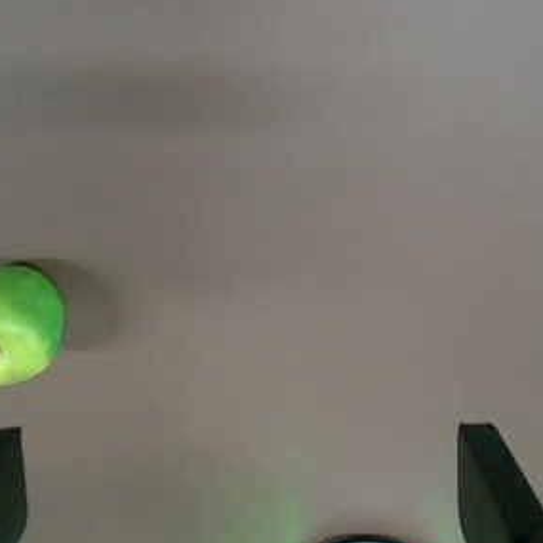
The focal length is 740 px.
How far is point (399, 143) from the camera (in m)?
0.493
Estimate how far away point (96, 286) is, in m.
0.552
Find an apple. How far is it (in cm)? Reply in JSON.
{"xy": [0, 330], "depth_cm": 48.8}
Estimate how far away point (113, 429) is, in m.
0.613
